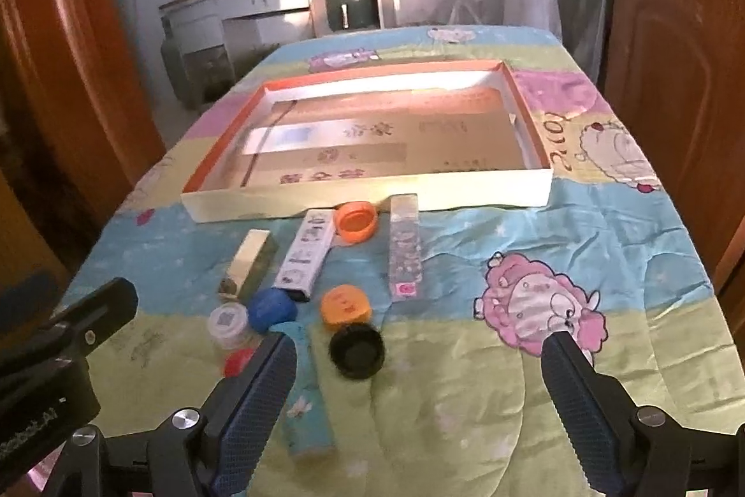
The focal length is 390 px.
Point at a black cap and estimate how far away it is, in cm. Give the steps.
Pixel: (356, 346)
Edge pixels: (357, 323), (357, 379)
Size in the image = 379 - 323 = 56 px
Physical size ≈ 3.0 cm
Depth = focal length * physical size / size in the image = 390 * 3.0 / 56 = 20.9 cm
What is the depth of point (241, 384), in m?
0.083
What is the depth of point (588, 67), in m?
1.367
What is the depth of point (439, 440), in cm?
17.2
